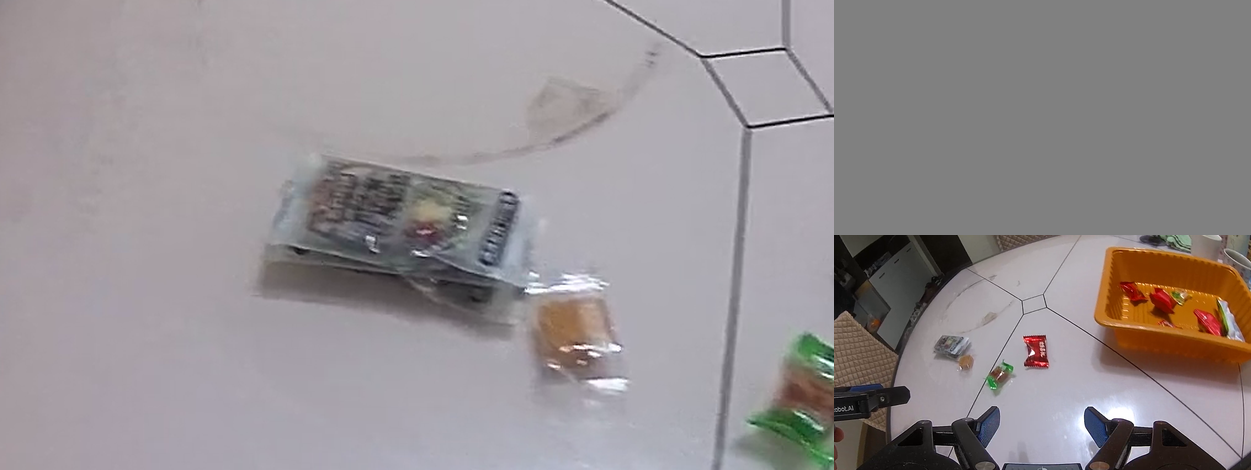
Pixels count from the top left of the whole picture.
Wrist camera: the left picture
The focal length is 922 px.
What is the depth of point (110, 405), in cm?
26.9
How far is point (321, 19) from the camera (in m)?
0.386
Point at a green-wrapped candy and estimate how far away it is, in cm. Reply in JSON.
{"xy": [812, 401], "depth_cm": 27.8}
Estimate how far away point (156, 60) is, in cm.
36.3
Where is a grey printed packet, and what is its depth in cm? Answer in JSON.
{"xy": [395, 223], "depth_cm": 29.2}
